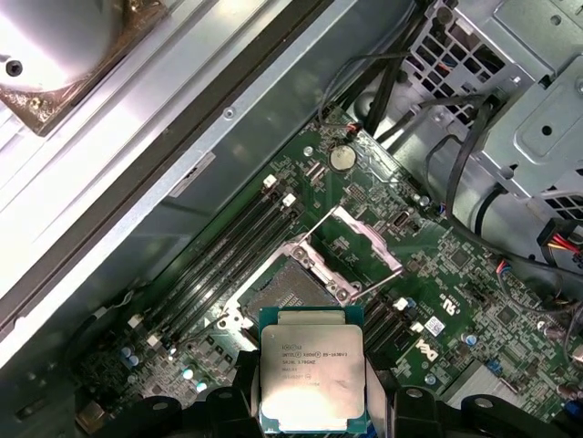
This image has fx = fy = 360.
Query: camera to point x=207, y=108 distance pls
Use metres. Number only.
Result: 0.141
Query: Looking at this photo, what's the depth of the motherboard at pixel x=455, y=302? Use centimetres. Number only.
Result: 28.6
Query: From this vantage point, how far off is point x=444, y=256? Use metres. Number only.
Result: 0.287
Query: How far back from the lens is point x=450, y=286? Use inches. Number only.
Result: 11.3
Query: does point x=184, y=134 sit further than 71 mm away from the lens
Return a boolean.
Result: True
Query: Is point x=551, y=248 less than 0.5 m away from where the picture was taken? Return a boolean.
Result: True
